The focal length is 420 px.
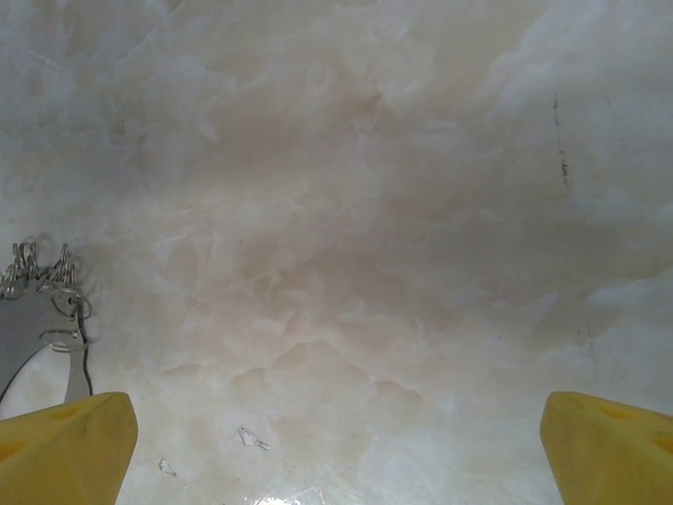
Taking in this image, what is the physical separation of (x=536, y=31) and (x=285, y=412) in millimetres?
179

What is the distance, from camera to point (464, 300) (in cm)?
15.1

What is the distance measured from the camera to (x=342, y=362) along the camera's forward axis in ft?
0.549

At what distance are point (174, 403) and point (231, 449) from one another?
1.54 inches

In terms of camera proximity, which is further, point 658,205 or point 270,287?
point 270,287

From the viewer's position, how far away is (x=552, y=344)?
138 mm

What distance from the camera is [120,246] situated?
228mm

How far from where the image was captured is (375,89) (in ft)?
0.575

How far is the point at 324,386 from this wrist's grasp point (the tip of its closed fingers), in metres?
0.078

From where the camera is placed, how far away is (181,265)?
0.208 metres

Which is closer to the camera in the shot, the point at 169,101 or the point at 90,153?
the point at 169,101

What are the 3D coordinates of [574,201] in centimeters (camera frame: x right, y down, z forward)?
(8.1, -1.9, 14.0)

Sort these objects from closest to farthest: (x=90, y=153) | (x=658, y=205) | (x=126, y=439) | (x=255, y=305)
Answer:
(x=126, y=439) < (x=658, y=205) < (x=255, y=305) < (x=90, y=153)

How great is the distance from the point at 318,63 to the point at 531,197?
0.111 meters

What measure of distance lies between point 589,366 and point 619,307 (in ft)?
0.070

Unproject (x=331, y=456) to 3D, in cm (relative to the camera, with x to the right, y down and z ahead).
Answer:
(-0.2, 8.0, 16.5)

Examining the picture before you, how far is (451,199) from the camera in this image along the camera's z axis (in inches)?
6.19

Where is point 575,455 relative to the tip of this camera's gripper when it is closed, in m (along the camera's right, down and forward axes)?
(0.047, 0.004, -0.011)

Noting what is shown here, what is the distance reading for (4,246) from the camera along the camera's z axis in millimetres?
273

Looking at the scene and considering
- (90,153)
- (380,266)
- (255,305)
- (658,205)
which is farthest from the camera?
(90,153)

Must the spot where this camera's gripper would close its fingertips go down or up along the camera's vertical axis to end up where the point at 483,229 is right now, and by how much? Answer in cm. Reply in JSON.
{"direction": "up", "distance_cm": 4.5}

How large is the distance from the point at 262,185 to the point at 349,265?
59 mm

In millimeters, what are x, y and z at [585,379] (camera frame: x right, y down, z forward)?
(81, 40, 133)

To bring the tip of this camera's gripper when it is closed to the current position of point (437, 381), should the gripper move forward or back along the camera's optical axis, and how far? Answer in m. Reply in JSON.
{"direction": "forward", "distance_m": 0.058}

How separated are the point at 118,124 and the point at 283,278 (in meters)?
0.147

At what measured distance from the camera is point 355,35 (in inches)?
7.18

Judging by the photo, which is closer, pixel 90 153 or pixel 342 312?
pixel 342 312
